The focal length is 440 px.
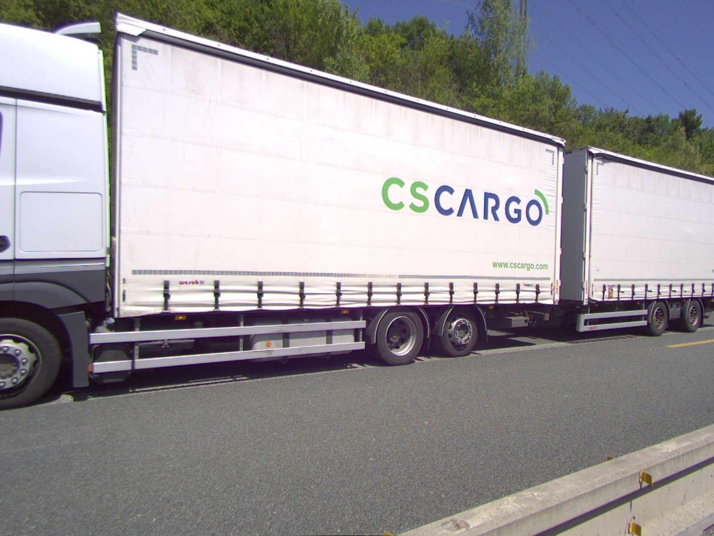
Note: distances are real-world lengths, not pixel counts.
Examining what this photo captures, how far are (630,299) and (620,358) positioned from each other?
156 inches

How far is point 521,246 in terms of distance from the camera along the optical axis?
819cm

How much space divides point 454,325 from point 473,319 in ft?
1.27

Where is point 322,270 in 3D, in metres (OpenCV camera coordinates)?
(-0.47, 0.04, 6.07)

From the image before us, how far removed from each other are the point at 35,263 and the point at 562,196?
8.66m

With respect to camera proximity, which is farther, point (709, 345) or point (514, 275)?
point (709, 345)

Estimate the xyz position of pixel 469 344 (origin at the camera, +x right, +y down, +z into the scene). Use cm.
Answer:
(220, 142, 855)

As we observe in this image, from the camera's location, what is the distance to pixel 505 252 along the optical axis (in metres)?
8.01

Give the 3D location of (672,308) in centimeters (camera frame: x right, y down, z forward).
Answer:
(817, 101, 1143)

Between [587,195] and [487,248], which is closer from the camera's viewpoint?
[487,248]

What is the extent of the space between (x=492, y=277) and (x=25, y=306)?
670 cm

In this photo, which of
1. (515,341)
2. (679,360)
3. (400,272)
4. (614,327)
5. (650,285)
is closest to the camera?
(400,272)

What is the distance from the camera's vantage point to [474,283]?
7609 mm

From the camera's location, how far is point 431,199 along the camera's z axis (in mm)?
7036

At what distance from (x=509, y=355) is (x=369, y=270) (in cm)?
303

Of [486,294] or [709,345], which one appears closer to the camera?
[486,294]

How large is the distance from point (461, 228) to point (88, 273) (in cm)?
539

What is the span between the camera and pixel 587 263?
1009 cm

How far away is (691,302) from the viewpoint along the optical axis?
469 inches

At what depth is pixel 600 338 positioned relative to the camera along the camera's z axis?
9558 mm

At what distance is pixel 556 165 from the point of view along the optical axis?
28.6 feet

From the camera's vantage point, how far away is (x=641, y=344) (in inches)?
353

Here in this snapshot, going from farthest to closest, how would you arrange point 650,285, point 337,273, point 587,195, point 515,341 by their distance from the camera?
1. point 650,285
2. point 587,195
3. point 515,341
4. point 337,273
